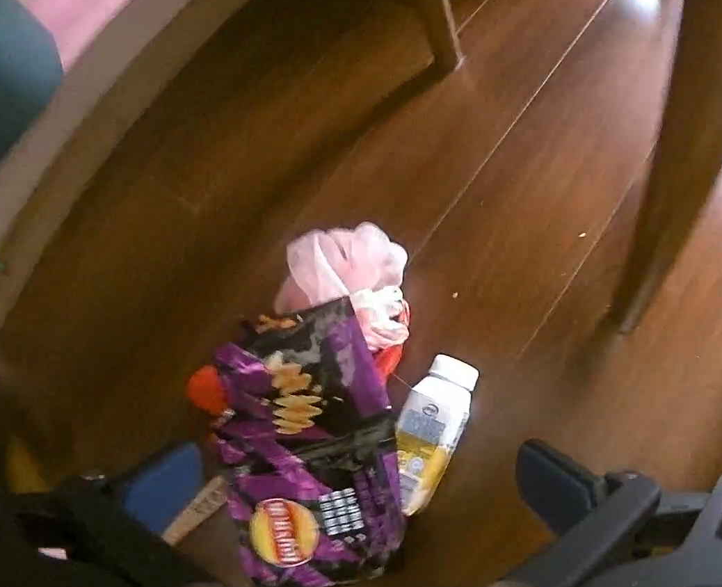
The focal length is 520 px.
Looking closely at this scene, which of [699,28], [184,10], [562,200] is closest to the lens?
[699,28]

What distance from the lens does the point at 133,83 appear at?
2.303 feet

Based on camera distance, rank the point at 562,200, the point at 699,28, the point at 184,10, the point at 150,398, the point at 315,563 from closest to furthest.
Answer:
the point at 699,28 < the point at 315,563 < the point at 562,200 < the point at 150,398 < the point at 184,10

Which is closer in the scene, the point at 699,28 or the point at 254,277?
the point at 699,28

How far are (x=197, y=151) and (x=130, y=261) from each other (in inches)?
6.84

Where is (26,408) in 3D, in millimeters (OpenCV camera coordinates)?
(-510, 166, 652)

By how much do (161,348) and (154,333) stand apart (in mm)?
25

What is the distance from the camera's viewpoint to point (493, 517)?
402mm

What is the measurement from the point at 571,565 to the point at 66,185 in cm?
84.4

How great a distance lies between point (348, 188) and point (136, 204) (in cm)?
33.1

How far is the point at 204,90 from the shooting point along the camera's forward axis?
710 mm

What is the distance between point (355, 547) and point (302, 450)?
0.304 ft

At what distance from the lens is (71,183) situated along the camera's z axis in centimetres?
71.2

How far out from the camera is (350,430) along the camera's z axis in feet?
1.26

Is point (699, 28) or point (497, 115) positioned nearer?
point (699, 28)

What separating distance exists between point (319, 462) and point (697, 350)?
343 millimetres

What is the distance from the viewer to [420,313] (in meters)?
0.48

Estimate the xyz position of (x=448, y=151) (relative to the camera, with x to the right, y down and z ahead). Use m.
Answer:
(0.091, -0.151, 0.526)

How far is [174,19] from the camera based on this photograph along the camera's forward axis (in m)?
0.69

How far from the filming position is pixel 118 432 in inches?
22.44

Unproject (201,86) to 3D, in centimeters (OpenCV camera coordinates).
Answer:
(-24.1, -31.7, 71.5)

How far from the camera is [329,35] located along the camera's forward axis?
2.157 ft

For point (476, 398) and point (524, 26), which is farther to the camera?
point (524, 26)
